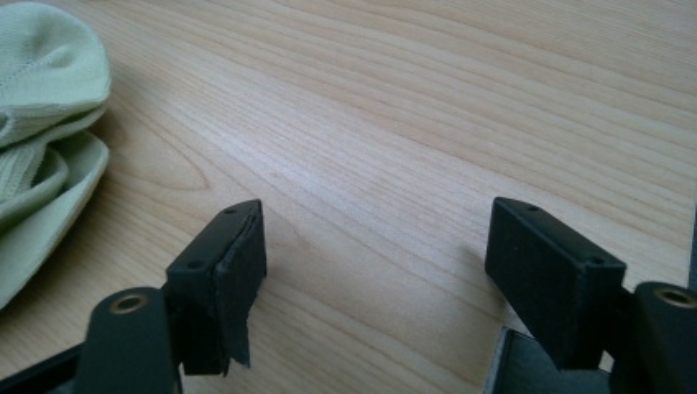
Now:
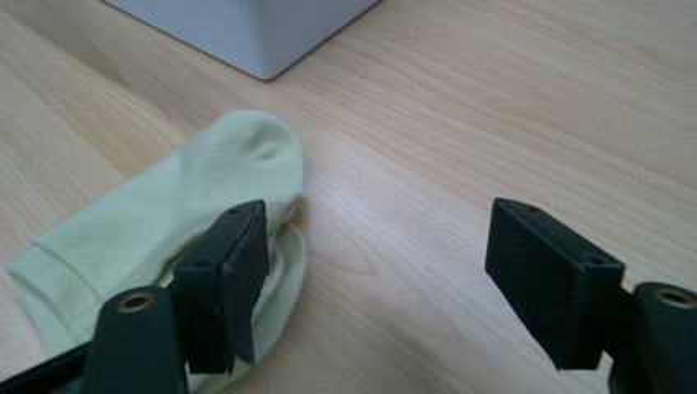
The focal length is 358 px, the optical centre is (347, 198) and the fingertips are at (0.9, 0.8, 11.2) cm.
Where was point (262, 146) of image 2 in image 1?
[51, 51]
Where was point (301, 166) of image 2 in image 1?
[107, 72]
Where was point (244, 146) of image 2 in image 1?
[23, 51]
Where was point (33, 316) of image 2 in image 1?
out of view
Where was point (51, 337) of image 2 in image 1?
out of view
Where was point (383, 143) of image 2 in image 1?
[233, 49]
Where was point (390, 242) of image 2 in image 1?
[231, 151]
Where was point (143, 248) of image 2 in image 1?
out of view
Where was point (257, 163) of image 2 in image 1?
[47, 72]
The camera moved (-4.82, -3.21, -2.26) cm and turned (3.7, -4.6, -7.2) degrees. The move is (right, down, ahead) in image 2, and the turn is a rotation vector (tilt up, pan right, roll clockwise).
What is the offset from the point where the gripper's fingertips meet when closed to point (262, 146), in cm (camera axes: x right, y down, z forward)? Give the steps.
Same point in image 1: (51, 51)
Lens distortion: small
With the camera's turn undone = (51, 51) rotated by (-3.7, 4.6, 7.2) degrees = (120, 54)
Parallax in x = 120 - 262 = -142 px
Pixels from centre = 120 - 347 = -227 px
Depth = (focal length * move right - pixels from centre * move ahead) / parallax = (358 * (-4.82) - (-227) * (-2.26)) / (-142) = (-1725.56 - 513.02) / (-142) = -2238.58 / (-142) = 15.8 cm
Right of the camera = (x - centre x) * depth / focal length = (262 - 347) * 15.8 / 358 = -3.8 cm
Down from the camera = (y - centre y) * depth / focal length = (146 - 198) * 15.8 / 358 = -2.3 cm
From the fingertips = (right, down, depth) - fingertips = (-3.8, -2.3, 15.8) - (0.9, 0.8, 11.2) = (-4.7, -3.1, 4.6) cm
Between the fingers? no
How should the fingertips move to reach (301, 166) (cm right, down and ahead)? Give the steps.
Same point in image 1: (107, 72)
Lens distortion: small
With the camera's turn undone = (107, 72) rotated by (-3.7, 4.6, 7.2) degrees = (166, 77)
Parallax in x = 166 - 301 = -135 px
Pixels from centre = 166 - 347 = -181 px
Depth = (focal length * move right - pixels from centre * move ahead) / parallax = (358 * (-4.82) - (-181) * (-2.26)) / (-135) = (-1725.56 - 409.06) / (-135) = -2134.62 / (-135) = 15.8 cm
Right of the camera = (x - centre x) * depth / focal length = (301 - 347) * 15.8 / 358 = -2.0 cm
Down from the camera = (y - centre y) * depth / focal length = (166 - 198) * 15.8 / 358 = -1.4 cm
From the fingertips = (right, down, depth) - fingertips = (-2.0, -1.4, 15.8) - (0.9, 0.8, 11.2) = (-2.9, -2.2, 4.6) cm
Between the fingers? no
